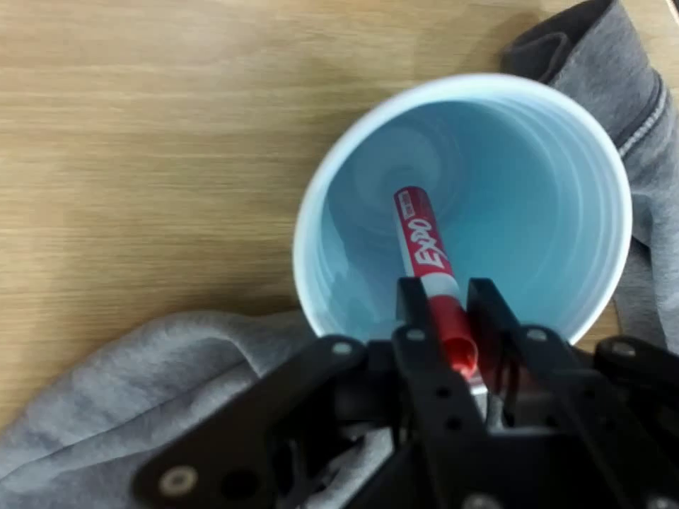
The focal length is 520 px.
How long would a straight line from the point at (553, 223) to the blue cup located at (523, 184) be (millimetres)? Reply in plain English.
22 millimetres or so.

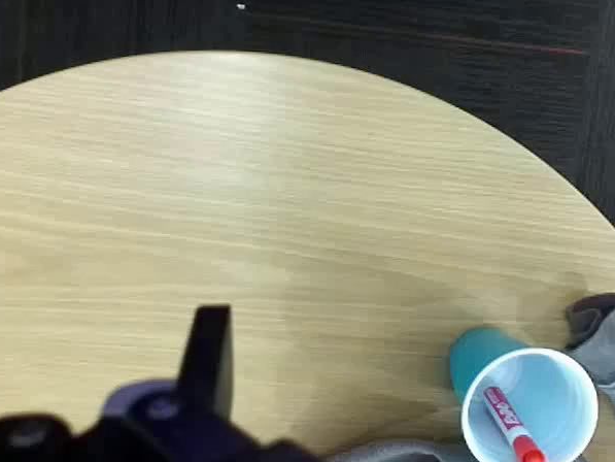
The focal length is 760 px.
How long would a straight line from the point at (314, 428) to the round light-wood table located at (91, 217) be (millimetres)? Reply in plain English.
262 millimetres or so.

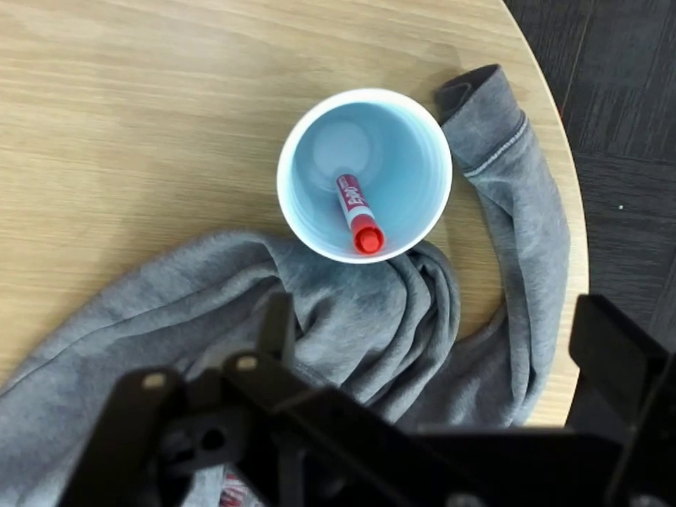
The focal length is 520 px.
How long would a straight line from the point at (103, 142) to the cup located at (408, 169) be (millimetres)? Reply in plain English.
219 millimetres or so.

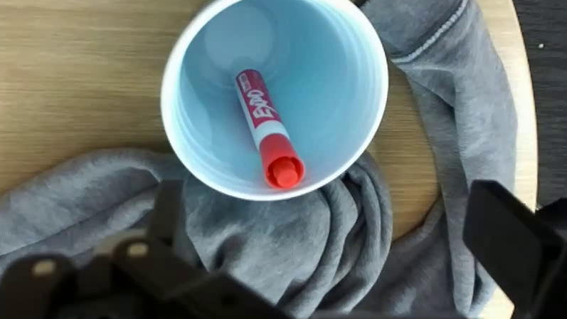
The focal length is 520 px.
How long would a straight line from the point at (537, 53) to the marker located at (269, 129) be (millimetres)? Reply in plain English.
1215 millimetres or so.

